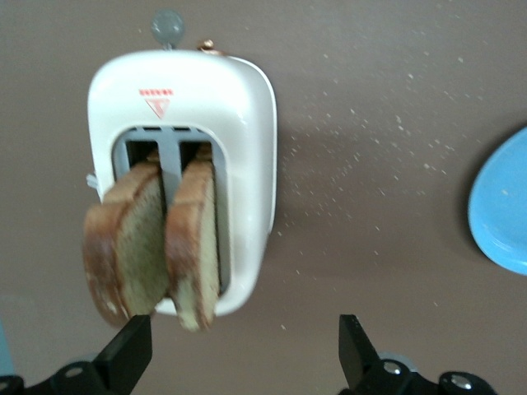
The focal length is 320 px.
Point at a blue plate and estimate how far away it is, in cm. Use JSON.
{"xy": [498, 195], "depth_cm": 37.2}
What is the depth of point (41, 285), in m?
0.502
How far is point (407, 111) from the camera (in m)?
0.357
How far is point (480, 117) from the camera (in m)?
0.351
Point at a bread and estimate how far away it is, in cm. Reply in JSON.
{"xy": [191, 250], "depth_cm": 18.3}
